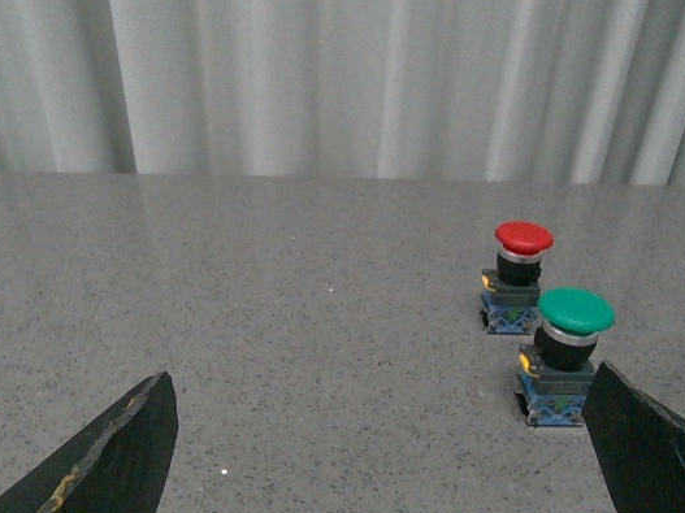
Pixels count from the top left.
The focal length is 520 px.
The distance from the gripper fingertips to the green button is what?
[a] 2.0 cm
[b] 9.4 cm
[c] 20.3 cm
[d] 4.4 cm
[c] 20.3 cm

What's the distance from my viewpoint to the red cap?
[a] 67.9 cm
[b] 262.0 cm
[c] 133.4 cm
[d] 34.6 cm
[d] 34.6 cm

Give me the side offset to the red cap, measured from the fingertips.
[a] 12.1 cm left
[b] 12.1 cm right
[b] 12.1 cm right

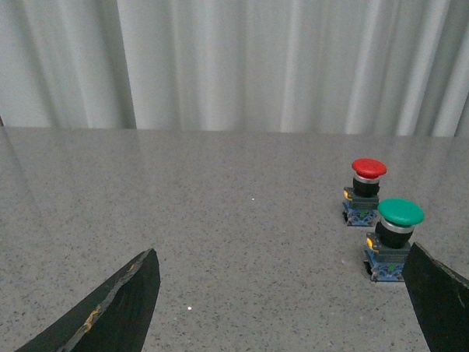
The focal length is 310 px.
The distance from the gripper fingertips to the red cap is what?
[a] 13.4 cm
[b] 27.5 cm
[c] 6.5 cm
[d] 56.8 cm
[b] 27.5 cm

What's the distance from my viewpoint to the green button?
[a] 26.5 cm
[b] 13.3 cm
[a] 26.5 cm

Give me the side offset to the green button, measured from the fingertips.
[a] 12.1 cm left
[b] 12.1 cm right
[b] 12.1 cm right

